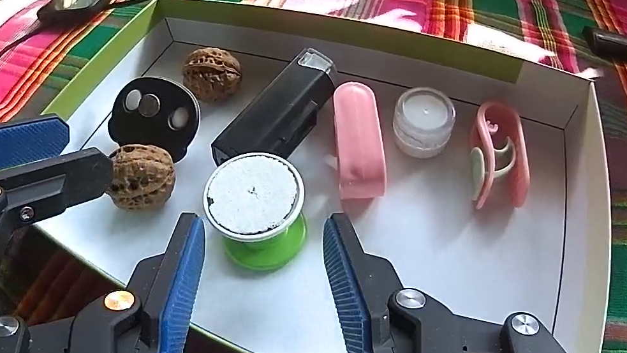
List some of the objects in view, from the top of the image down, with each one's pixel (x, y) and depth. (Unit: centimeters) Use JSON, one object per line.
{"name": "walnut", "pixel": [211, 74], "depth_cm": 18.9}
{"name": "black round case", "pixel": [162, 113], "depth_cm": 18.1}
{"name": "black plastic lighter", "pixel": [280, 117], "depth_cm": 15.8}
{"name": "small clear round container", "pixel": [424, 119], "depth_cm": 15.4}
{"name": "pink plastic clip", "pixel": [489, 163], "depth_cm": 13.5}
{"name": "pink plastic clip", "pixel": [362, 170], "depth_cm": 14.2}
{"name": "green and white spool", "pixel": [255, 201], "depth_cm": 12.7}

